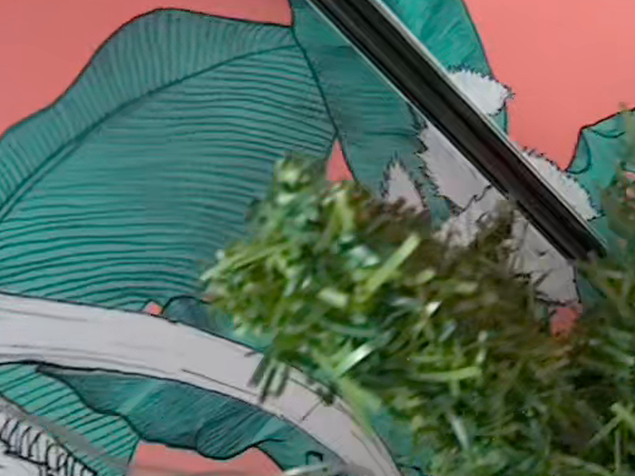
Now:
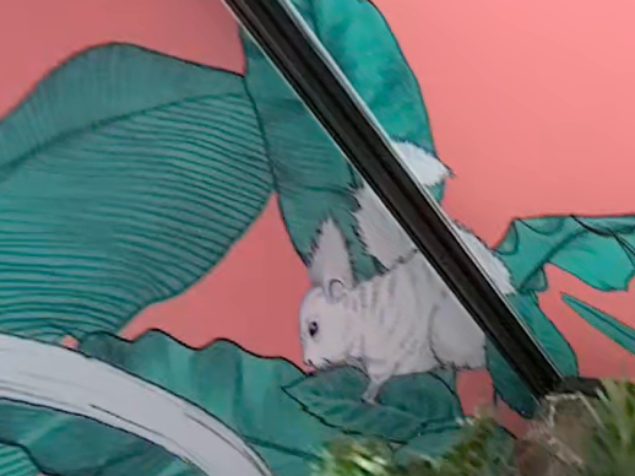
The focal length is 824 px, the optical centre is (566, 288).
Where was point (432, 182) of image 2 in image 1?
[493, 108]
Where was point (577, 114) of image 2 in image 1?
out of view
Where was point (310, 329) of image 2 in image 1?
hidden
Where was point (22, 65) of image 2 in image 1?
[74, 41]
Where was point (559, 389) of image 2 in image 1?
out of view
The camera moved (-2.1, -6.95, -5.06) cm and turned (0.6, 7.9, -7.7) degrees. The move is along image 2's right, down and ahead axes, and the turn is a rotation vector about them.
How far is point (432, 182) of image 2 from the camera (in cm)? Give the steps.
In image 1: (493, 108)
Lens distortion: small, but non-square pixels can throw off triangulation
Depth ~ 84.0 cm
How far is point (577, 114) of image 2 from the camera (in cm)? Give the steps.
In image 1: out of view, so can't triangulate
Depth ~ 64.8 cm
